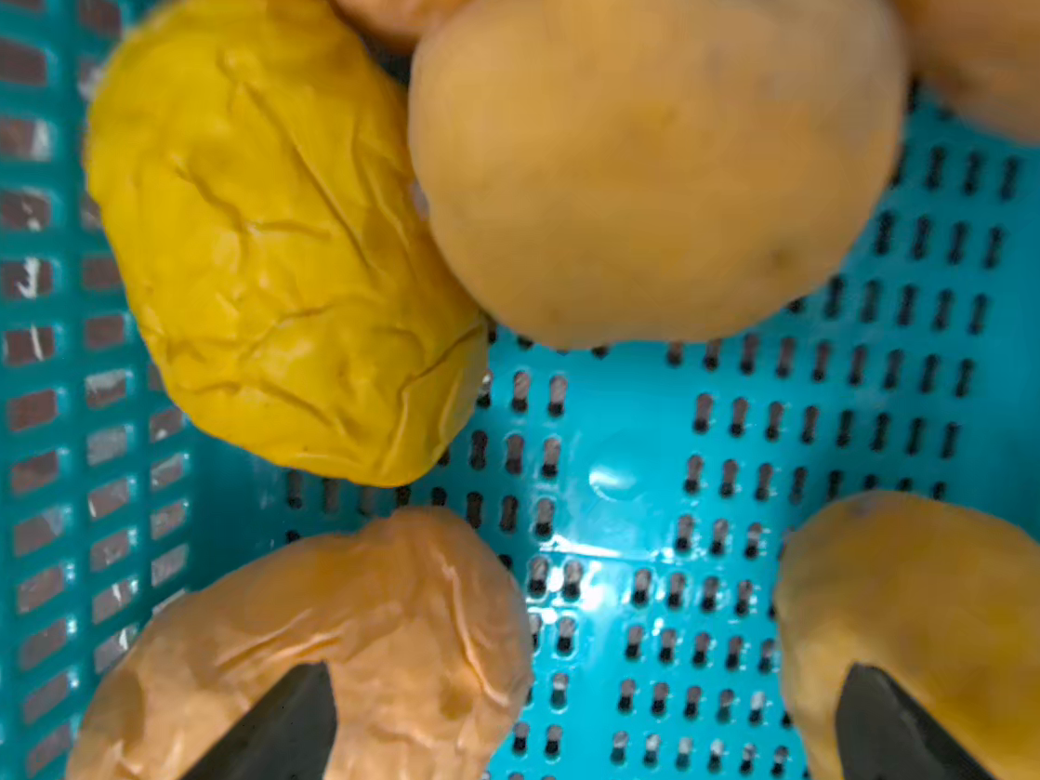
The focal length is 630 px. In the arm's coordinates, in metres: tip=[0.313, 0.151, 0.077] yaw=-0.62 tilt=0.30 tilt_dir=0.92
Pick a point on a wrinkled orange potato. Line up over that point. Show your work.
Wrinkled orange potato: pixel (386, 641)
Where the gripper would land: (582, 507)
Offset right in the image ~ -0.037 m
Offset up in the image ~ -0.007 m
Image right, in the arm's axes = (cos(yaw), sin(yaw)) = (cos(-0.62), sin(-0.62)) = (0.814, -0.581)
Image up, in the arm's axes = (-sin(yaw), cos(yaw)) = (0.581, 0.814)
Move = offset right * image right + offset up * image up = -0.037 * (0.814, -0.581) + (-0.007) * (0.581, 0.814) = (-0.034, 0.016) m
New position = tip + move = (0.313, 0.151) + (-0.034, 0.016) = (0.279, 0.167) m
Distance to move = sqrt((-0.034)**2 + 0.016**2) = 0.038 m
Lined up already (within 0.02 m)? 0.038 >= 0.02, so no
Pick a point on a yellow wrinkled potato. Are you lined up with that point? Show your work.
Yellow wrinkled potato: pixel (281, 225)
Where the gripper would land: (582, 507)
Offset right in the image ~ -0.046 m
Offset up in the image ~ 0.065 m
Image right, in the arm's axes = (cos(yaw), sin(yaw)) = (cos(-0.62), sin(-0.62)) = (0.814, -0.581)
Image up, in the arm's axes = (-sin(yaw), cos(yaw)) = (0.581, 0.814)
Move = offset right * image right + offset up * image up = -0.046 * (0.814, -0.581) + 0.065 * (0.581, 0.814) = (0.000, 0.080) m
New position = tip + move = (0.313, 0.151) + (0.000, 0.080) = (0.313, 0.231) m
Distance to move = sqrt(0.000**2 + 0.080**2) = 0.080 m
Lined up (within 0.02 m)? 0.080 >= 0.02, so no
